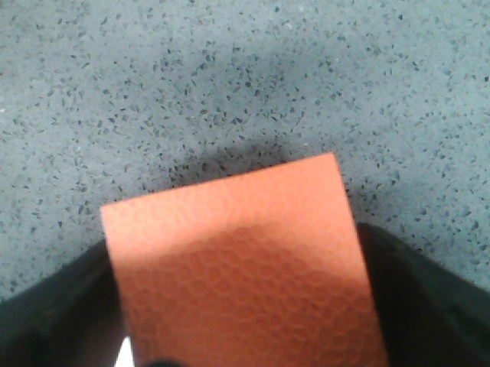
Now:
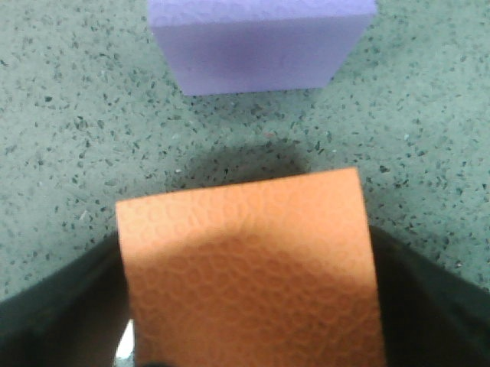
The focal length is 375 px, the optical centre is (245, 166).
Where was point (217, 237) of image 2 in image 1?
moved
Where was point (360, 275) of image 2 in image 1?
moved
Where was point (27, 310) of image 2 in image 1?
on the gripper
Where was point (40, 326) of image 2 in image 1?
on the gripper
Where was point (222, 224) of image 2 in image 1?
moved
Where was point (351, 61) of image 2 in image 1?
out of view
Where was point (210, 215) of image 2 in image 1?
moved
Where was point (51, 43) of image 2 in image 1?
out of view
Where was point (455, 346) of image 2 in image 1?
on the gripper
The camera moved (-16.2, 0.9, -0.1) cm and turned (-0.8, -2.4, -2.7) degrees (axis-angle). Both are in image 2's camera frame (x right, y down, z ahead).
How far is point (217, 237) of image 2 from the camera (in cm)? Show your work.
In image 1: it moved, so can't triangulate
Depth by eye ≈ 8.8 cm
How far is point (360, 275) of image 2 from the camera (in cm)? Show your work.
In image 1: it moved, so can't triangulate
Depth by eye ≈ 8.8 cm
